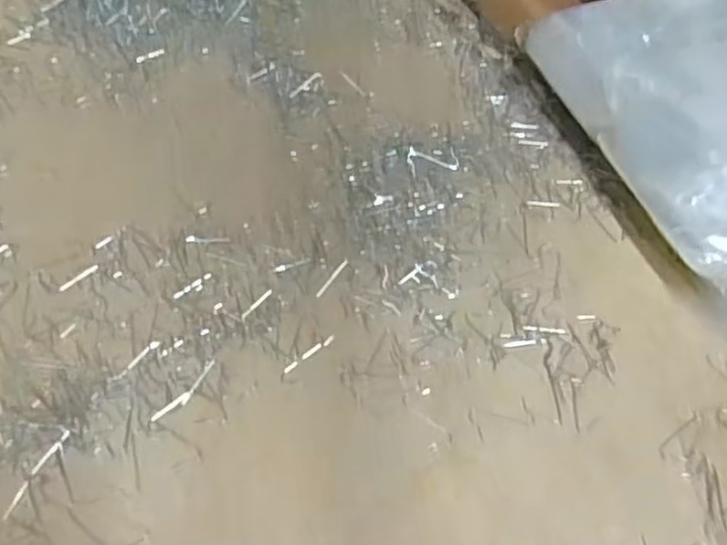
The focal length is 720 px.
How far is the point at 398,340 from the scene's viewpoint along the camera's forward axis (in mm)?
423

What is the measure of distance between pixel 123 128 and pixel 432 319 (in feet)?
0.848

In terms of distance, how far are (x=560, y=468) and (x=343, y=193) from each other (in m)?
0.218

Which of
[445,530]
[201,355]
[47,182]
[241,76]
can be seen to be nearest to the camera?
[445,530]

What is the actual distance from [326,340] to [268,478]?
0.278 feet

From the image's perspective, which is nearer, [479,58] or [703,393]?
[703,393]

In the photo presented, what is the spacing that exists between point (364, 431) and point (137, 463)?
0.388ft

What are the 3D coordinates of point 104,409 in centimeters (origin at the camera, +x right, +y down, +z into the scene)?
(-13.8, 7.3, 39.0)

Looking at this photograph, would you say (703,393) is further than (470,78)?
No

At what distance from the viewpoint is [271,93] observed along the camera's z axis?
528 millimetres

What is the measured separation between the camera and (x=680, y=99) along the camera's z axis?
483mm

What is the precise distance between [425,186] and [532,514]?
0.727 ft

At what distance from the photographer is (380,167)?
1.629 feet

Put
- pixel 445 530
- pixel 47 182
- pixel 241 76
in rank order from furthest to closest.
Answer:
pixel 241 76 > pixel 47 182 > pixel 445 530

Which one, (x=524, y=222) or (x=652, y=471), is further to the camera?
(x=524, y=222)

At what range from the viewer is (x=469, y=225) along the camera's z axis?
0.473 metres

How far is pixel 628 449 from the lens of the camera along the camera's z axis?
0.394 meters

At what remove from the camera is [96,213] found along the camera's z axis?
46.3cm

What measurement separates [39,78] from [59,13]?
0.250ft

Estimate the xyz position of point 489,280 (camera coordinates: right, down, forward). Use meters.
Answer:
(0.079, 0.005, 0.451)

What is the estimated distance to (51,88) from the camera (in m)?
0.528

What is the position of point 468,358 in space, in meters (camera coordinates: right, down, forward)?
(0.061, 0.049, 0.419)

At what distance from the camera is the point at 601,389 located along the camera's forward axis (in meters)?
0.412
